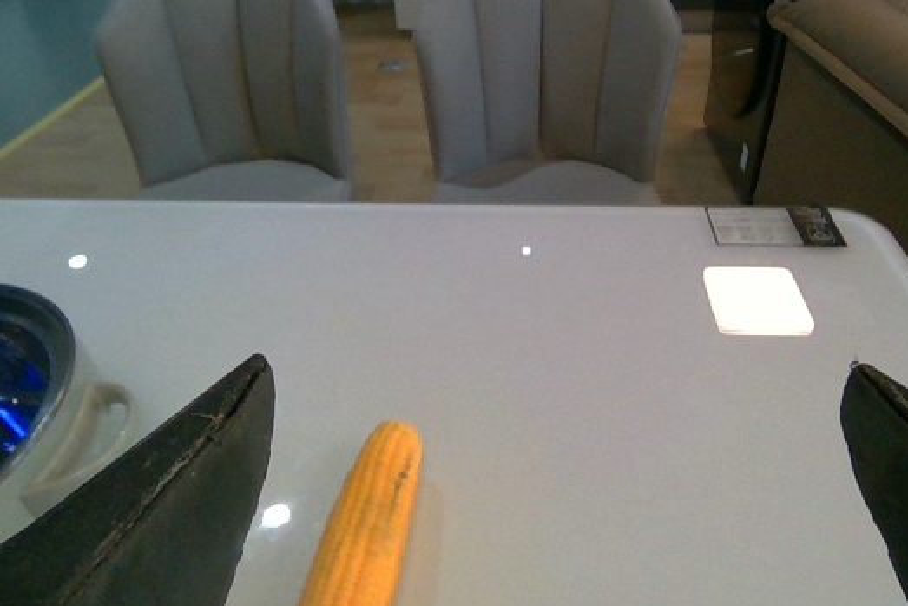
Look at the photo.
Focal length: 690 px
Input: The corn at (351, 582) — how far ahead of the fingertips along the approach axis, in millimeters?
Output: 142 millimeters
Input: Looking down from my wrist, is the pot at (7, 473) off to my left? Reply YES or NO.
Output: YES
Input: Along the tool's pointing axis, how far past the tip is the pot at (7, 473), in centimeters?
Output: 15 centimeters
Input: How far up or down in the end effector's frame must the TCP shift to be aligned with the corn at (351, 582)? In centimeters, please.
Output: 27 centimeters down
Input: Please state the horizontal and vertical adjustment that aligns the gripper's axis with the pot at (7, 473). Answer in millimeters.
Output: 250 millimeters to the left and 201 millimeters down
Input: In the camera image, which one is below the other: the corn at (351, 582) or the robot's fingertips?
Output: the corn at (351, 582)
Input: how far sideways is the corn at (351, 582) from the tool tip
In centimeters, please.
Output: 9 centimeters to the left
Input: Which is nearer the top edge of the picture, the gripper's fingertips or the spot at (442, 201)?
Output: the spot at (442, 201)
